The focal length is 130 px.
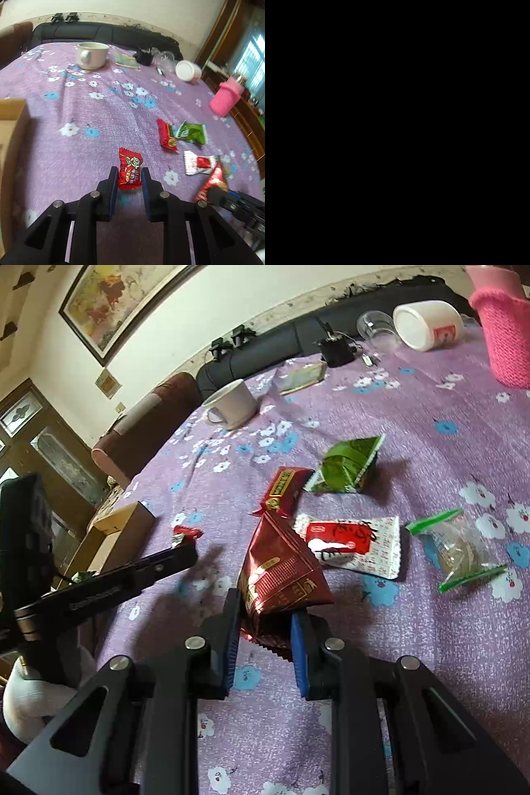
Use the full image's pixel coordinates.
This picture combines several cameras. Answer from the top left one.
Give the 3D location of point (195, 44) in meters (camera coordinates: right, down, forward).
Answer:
(0.901, -1.257, 1.294)

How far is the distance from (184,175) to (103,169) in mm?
119

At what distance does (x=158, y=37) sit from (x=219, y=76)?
79.3 cm

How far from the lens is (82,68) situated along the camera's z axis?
28.0 centimetres

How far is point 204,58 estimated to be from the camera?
119.5 centimetres

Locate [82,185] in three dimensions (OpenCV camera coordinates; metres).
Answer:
(-0.055, 0.057, 0.121)

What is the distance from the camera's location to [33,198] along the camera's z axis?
0.09 meters

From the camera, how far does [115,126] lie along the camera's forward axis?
0.619 ft

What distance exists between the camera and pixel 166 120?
9.27 inches

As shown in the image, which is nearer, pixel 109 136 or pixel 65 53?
pixel 109 136

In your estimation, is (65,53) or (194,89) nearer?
(65,53)

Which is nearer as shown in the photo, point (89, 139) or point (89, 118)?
point (89, 139)

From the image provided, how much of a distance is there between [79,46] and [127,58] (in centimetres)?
21.7

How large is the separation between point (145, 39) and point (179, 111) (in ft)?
4.18

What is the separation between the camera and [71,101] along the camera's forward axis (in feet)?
0.63

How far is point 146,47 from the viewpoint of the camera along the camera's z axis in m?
1.15

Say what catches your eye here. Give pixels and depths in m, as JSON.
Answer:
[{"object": "worktop", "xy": [90, 114], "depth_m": 0.188}]

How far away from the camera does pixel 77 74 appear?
252 millimetres
